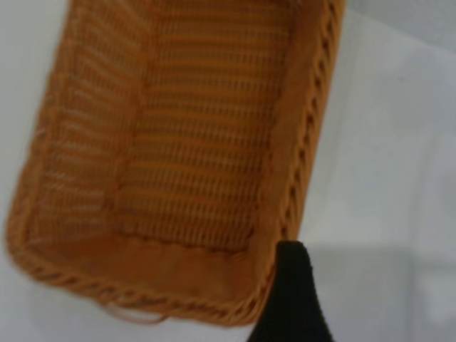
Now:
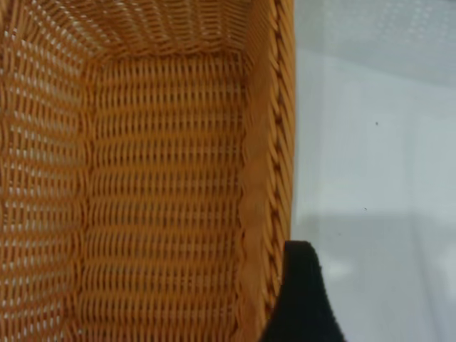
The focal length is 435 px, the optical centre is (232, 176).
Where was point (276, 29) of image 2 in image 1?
out of view
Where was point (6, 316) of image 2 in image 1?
[61, 187]
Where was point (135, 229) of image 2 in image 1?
[177, 141]
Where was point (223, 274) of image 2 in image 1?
[248, 189]
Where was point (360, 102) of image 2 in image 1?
[392, 60]
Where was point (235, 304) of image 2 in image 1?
[255, 215]
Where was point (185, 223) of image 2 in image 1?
[222, 141]
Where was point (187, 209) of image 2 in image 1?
[225, 130]
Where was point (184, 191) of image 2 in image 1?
[225, 114]
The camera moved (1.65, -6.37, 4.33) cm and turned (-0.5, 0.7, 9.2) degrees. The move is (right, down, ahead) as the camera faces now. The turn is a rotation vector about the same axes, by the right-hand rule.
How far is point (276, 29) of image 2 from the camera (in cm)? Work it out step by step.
Same point in image 1: out of view, so can't triangulate
Depth ≈ 24.7 cm
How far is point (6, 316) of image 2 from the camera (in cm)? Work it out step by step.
Same point in image 1: (61, 187)
Lens distortion: small
Without the rotation = (61, 187) rotated by (0.5, -0.7, -9.2) degrees = (59, 211)
Parallax in y = 211 − 316 = -105 px
Pixels from centre = 211 − 176 = 35 px
Depth = (focal length × move down − pixels from centre × move ahead) ÷ parallax = (435 × (-6.37) − 35 × 4.33) ÷ (-105) = (-2770.95 − 151.55) ÷ (-105) = -2922.5 ÷ (-105) = 27.8 cm
